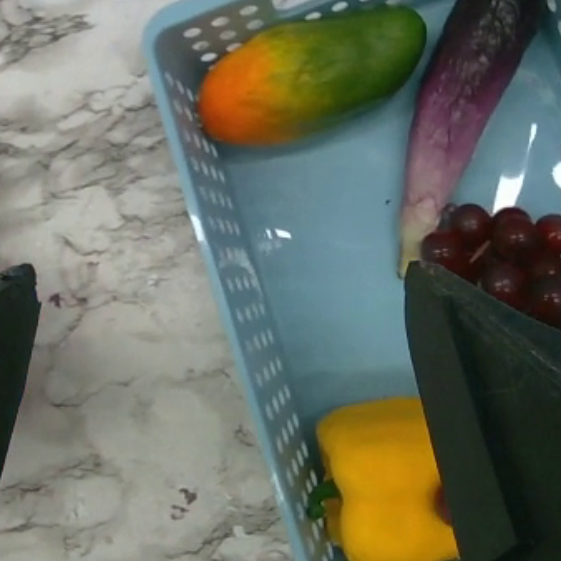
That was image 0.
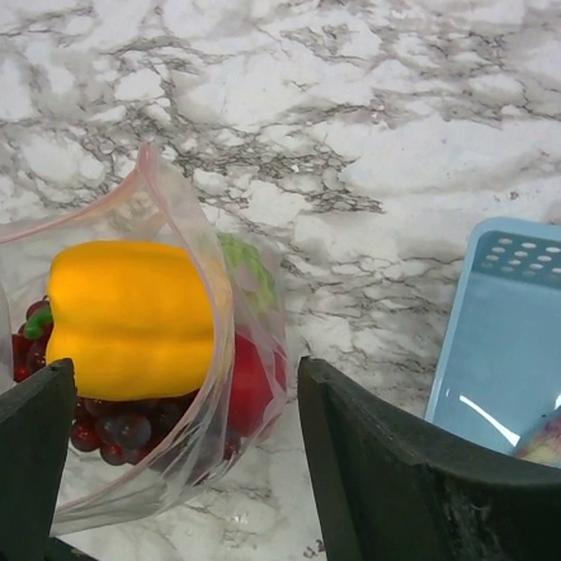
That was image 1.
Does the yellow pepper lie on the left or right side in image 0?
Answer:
Right
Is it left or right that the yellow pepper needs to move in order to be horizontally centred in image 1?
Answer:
Right
